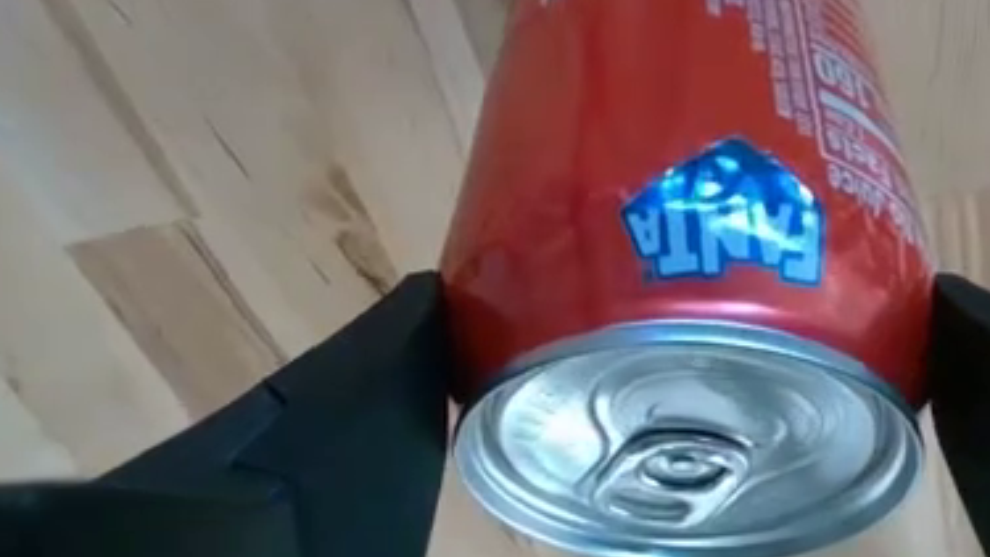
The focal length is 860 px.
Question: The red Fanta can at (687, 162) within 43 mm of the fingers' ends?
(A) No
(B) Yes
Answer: B

